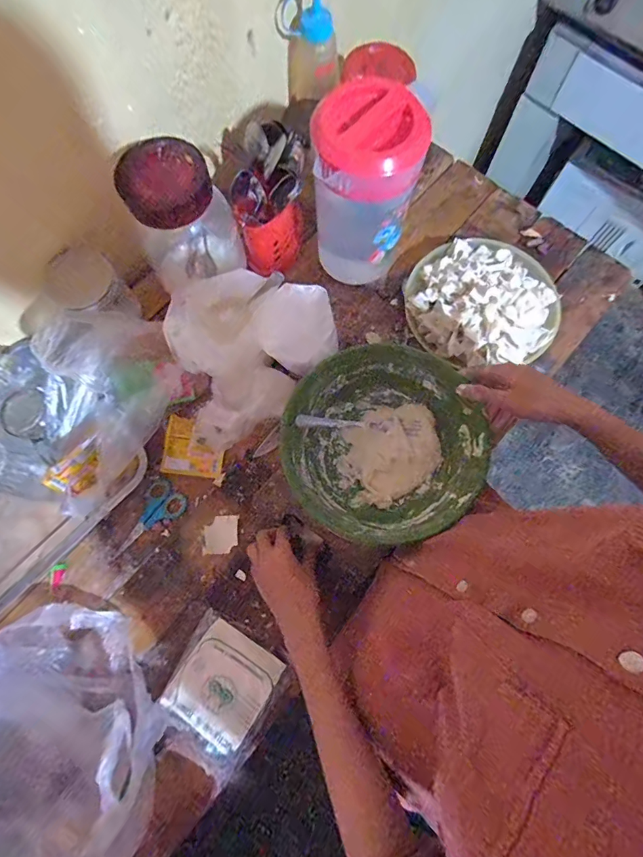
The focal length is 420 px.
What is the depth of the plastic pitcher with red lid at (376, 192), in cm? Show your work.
Edges: (391, 79), (327, 274)
Real span ≈ 26.7 cm
Span in the image = sqrt((391 - 327)^2 + (274 - 79)^2) = 205 px
Depth = focal length * real span / span in the image = 420 * 26.7 / 205 = 54.7 cm
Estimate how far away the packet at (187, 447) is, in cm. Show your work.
Edges: (163, 444), (223, 453)
Real span ≈ 8.5 cm
Span in the image = sqrt((223 - 163)^2 + (453 - 444)^2) = 61 px
Depth = focal length * real span / span in the image = 420 * 8.5 / 61 = 58.5 cm
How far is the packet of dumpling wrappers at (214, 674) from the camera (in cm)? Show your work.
Edges: (270, 652), (208, 751)
Real span ≈ 13.7 cm
Span in the image = sqrt((270 - 208)^2 + (751 - 652)^2) = 117 px
Depth = focal length * real span / span in the image = 420 * 13.7 / 117 = 49.2 cm
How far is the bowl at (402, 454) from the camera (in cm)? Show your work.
Edges: (278, 444), (492, 444)
Real span ≈ 27.4 cm
Span in the image = 492 - 278 = 214 px
Depth = focal length * real span / span in the image = 420 * 27.4 / 214 = 53.8 cm
